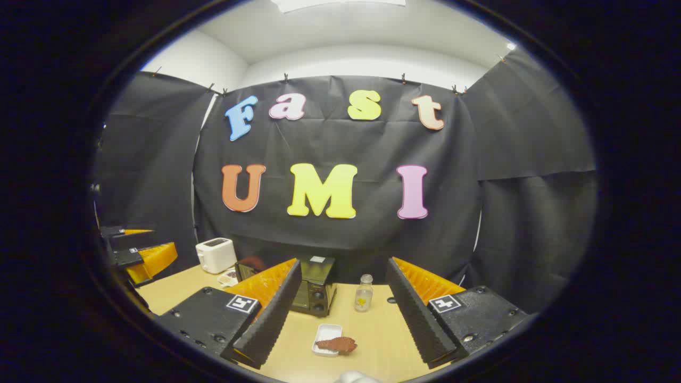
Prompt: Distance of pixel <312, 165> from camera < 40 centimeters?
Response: no

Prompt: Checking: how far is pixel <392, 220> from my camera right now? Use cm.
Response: Maybe 78.8 centimeters.

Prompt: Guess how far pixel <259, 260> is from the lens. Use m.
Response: Around 0.538 meters.

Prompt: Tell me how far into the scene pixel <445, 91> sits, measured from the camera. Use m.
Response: About 0.778 meters from the camera.

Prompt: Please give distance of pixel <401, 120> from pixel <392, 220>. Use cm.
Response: approx 61.7 centimeters

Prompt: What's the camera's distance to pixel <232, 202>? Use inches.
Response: Around 33.2 inches.

